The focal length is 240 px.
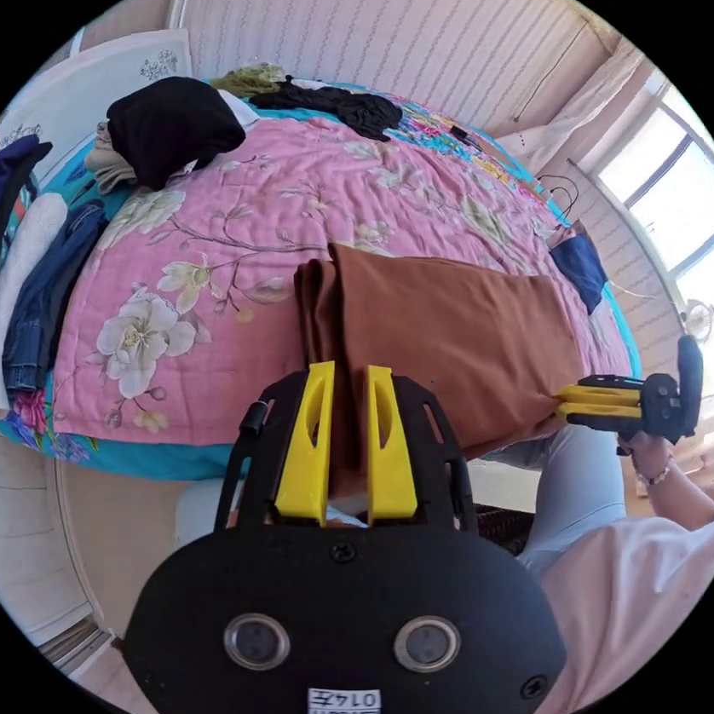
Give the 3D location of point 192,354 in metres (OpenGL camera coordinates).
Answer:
(-0.179, 0.003, -0.226)

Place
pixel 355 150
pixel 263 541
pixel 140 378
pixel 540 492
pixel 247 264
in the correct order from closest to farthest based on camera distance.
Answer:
pixel 263 541 → pixel 140 378 → pixel 247 264 → pixel 540 492 → pixel 355 150

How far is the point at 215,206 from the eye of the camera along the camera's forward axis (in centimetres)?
30.4

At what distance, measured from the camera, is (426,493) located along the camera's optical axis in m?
0.06

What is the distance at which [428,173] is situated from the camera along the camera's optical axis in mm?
534

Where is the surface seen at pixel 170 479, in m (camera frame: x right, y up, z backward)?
(-0.250, -0.163, -0.237)

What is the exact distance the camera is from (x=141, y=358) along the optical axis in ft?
0.67

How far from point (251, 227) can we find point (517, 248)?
2.068 ft

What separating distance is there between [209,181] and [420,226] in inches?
16.40

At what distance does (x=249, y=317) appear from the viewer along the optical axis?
0.26m

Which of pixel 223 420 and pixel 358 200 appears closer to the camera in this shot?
pixel 223 420

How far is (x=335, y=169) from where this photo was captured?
41.8 centimetres

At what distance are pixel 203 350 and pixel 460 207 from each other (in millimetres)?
650

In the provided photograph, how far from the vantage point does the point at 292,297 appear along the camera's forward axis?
28.4cm

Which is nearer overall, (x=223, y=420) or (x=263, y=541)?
(x=263, y=541)

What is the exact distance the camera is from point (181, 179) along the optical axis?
1.029 ft

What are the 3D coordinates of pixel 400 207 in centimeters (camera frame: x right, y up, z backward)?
(8.9, 30.4, -43.2)

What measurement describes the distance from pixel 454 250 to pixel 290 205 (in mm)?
310

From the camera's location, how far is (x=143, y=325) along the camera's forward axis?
0.21 m

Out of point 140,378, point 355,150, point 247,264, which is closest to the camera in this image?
point 140,378

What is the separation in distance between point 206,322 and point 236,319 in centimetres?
3.5

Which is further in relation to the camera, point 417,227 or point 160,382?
point 417,227

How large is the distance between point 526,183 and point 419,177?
1.01 m
